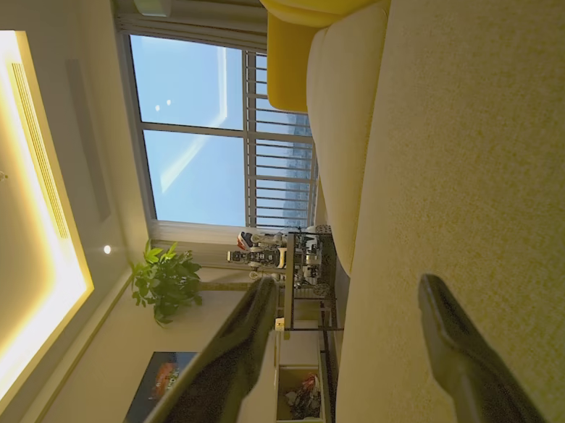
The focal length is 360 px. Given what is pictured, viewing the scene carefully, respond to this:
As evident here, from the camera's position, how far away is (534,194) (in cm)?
12.8

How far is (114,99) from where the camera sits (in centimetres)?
403.7

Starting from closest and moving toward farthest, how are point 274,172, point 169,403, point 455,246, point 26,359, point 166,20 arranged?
point 169,403
point 455,246
point 26,359
point 166,20
point 274,172

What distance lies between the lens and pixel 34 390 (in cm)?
292.1

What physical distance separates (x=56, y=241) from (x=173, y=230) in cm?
148.1

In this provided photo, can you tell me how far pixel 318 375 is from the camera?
2768 mm

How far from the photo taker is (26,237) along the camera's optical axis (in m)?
3.060

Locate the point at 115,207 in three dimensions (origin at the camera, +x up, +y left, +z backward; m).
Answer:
(0.020, 1.892, -4.489)

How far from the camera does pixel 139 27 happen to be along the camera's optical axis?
149.55 inches

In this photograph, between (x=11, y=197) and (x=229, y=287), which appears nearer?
(x=11, y=197)

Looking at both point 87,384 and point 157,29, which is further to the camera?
point 157,29

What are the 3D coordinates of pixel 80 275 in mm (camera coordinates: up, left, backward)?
(-611, 1876, -3615)

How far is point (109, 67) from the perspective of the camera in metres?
3.919

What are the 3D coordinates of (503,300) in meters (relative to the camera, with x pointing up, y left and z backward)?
(-0.039, -0.096, -0.141)

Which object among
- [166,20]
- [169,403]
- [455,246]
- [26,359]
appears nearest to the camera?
[169,403]

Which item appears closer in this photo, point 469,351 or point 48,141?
point 469,351

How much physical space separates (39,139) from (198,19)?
1.726 m

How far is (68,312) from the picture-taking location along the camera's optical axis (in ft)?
10.982

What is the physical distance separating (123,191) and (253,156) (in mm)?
1504

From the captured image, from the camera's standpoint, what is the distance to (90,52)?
12.710 feet

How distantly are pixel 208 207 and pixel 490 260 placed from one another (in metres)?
4.759

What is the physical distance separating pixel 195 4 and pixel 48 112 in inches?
62.09

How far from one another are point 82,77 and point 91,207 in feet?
4.087
